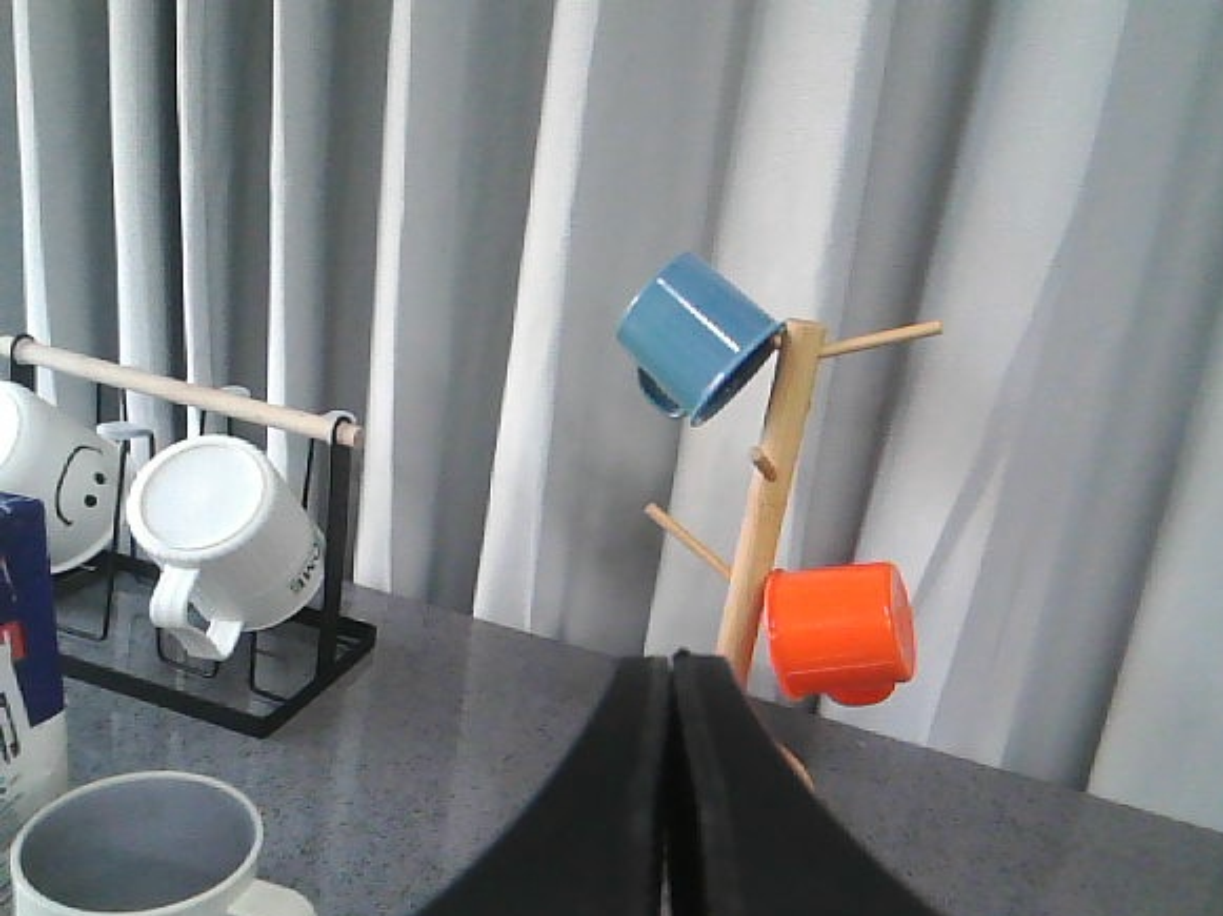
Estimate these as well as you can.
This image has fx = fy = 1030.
- What depth would a depth sensor at the camera report for the cup near (236,546)?
- 54.3 centimetres
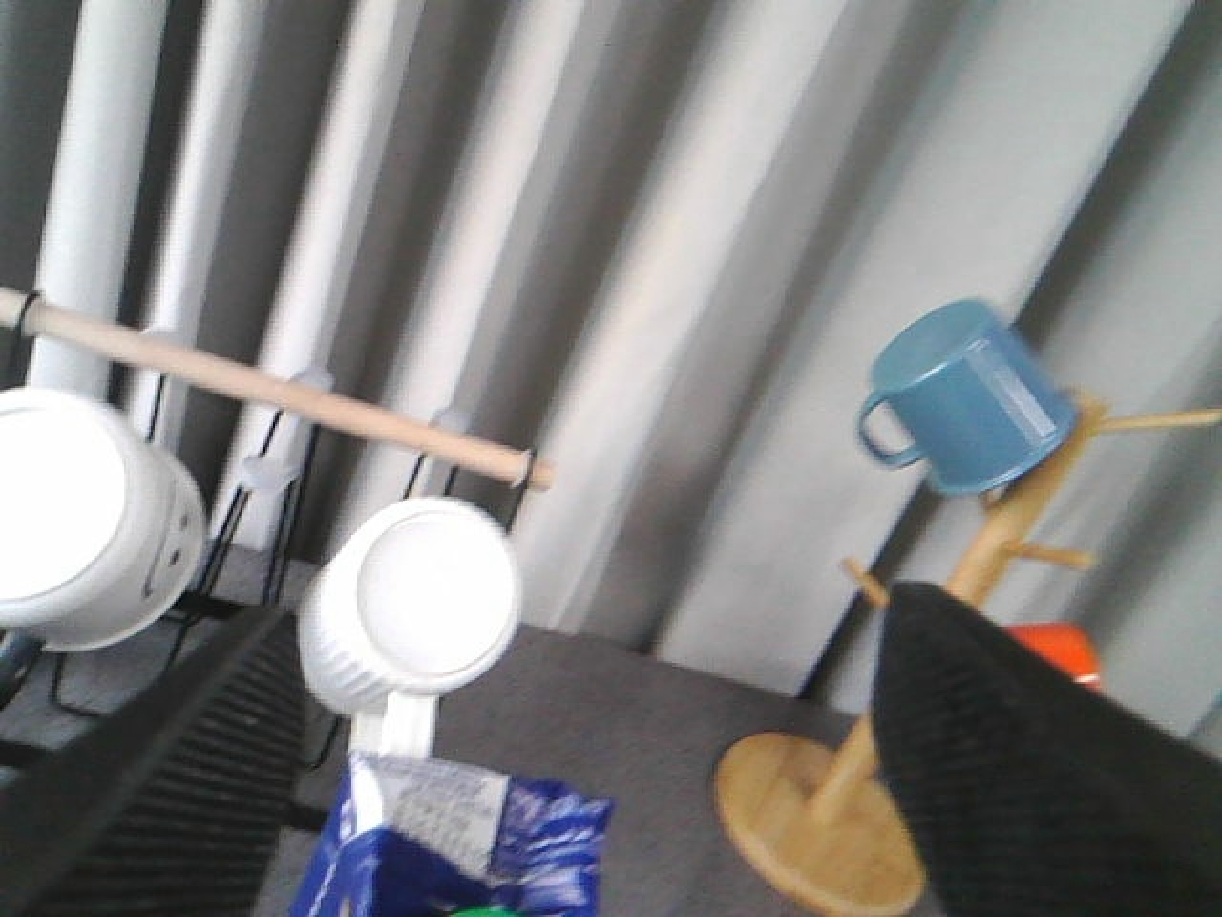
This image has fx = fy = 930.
- What depth would a depth sensor at the camera report for the cup near (961,381)?
- 43.2 centimetres
